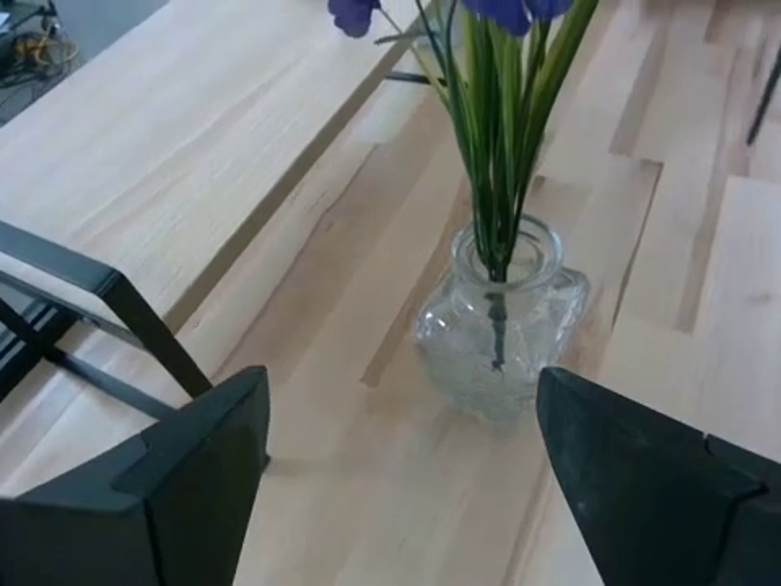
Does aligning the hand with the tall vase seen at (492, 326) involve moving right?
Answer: Yep.
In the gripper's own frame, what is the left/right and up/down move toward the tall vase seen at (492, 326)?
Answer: Right 0.048 m, down 0.035 m.
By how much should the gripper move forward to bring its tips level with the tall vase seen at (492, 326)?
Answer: About 0.116 m.
